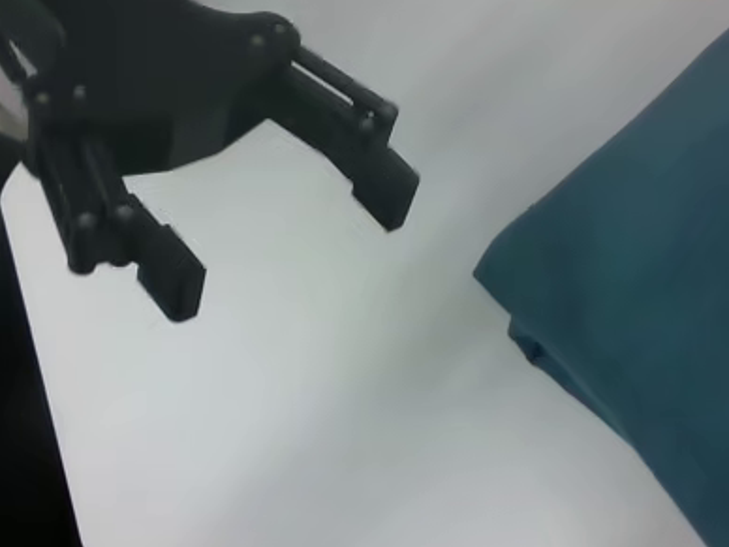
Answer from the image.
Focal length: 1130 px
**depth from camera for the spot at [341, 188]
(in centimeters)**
Roughly 51.9 cm

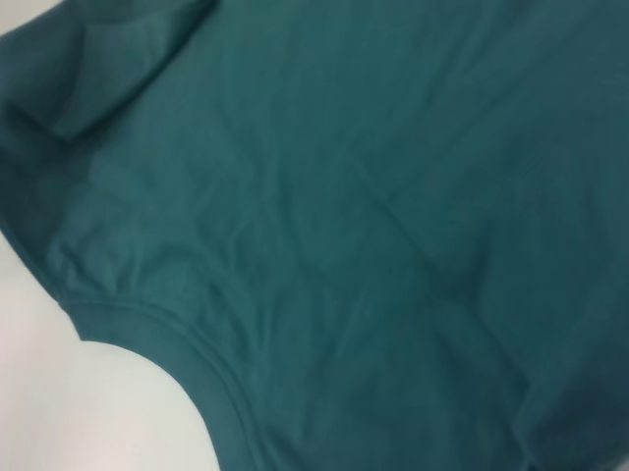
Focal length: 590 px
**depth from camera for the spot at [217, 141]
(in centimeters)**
Roughly 34.5 cm

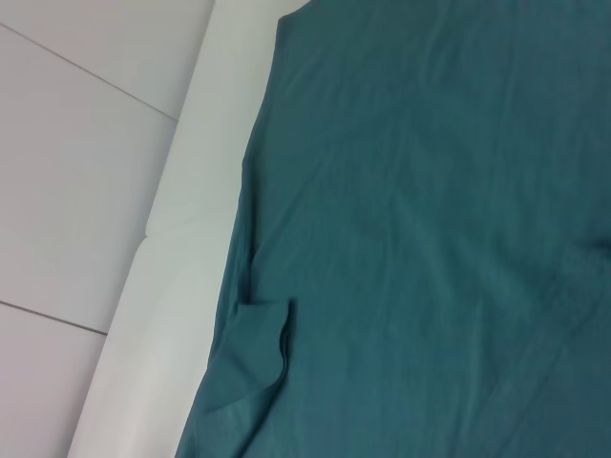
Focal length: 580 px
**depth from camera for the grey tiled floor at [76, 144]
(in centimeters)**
Roughly 88.9 cm

